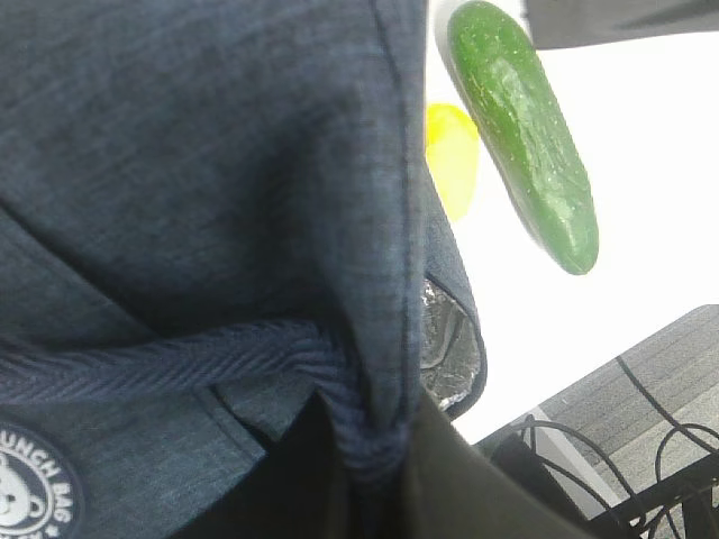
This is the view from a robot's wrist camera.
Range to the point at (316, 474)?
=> 76 mm.
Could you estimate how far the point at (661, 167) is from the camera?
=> 387 mm.
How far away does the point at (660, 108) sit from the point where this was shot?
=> 382 mm.
